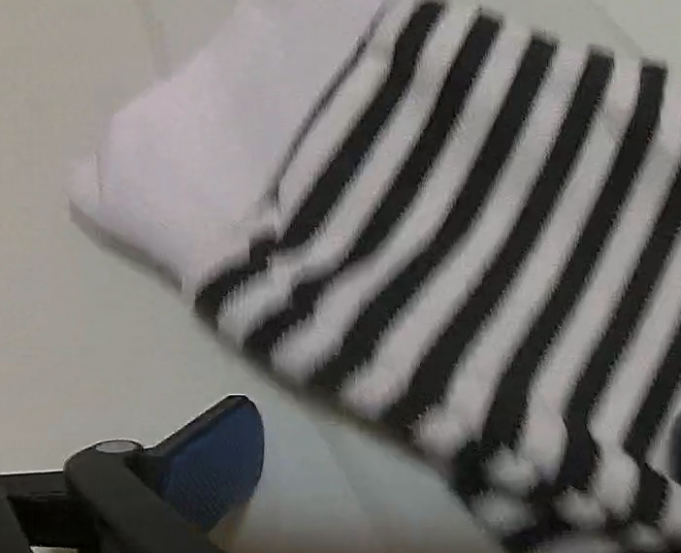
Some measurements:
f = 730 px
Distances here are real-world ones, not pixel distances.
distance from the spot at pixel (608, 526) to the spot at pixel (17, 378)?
Straight-line distance, the spot at pixel (608, 526) to the spot at pixel (17, 378): 14.4 cm.

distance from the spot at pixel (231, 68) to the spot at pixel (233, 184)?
Straight-line distance, the spot at pixel (231, 68) to the spot at pixel (233, 184): 4.3 cm.

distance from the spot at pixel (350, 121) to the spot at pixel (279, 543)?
Straight-line distance, the spot at pixel (350, 121) to the spot at pixel (279, 543): 10.0 cm.

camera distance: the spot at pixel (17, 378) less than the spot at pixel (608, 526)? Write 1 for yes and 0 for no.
0

